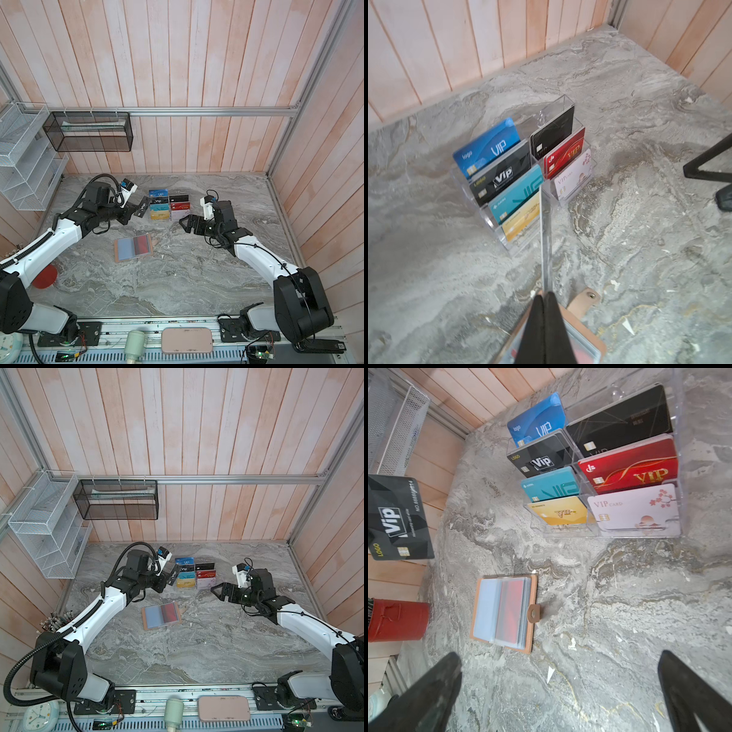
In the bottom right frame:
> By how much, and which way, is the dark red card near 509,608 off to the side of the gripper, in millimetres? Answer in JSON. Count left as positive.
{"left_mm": 73}
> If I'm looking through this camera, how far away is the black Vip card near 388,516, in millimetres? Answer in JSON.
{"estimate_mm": 180}
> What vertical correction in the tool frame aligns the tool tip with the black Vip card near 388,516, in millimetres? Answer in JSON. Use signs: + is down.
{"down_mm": -29}
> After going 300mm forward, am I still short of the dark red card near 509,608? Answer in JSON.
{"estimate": false}
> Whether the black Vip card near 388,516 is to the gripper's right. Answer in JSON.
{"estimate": false}
